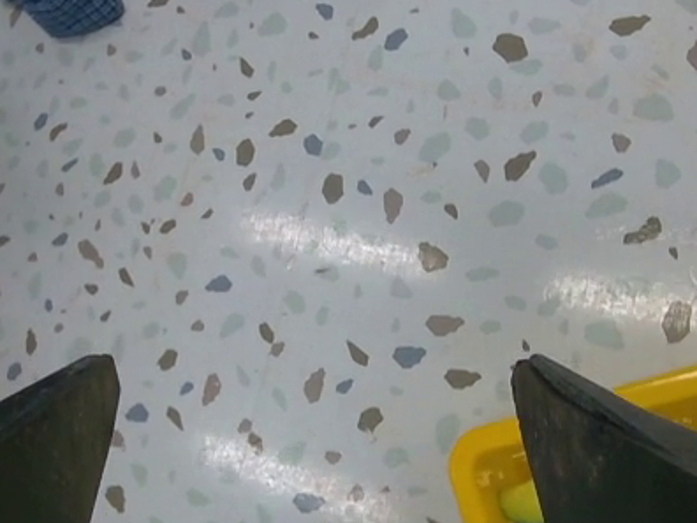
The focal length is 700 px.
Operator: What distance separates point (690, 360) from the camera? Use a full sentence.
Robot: The distance between the lens and point (690, 360) is 335 millimetres.
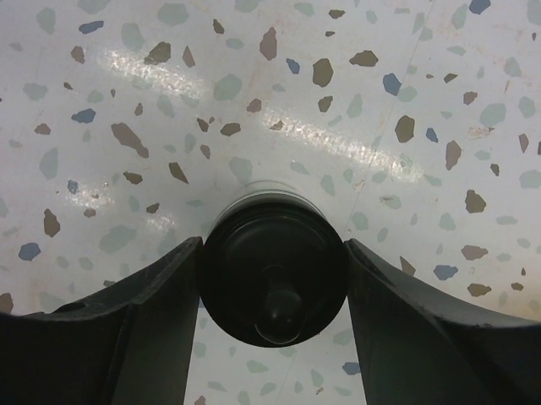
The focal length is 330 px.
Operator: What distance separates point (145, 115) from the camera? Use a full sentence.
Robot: The distance between the lens and point (145, 115) is 225 millimetres.
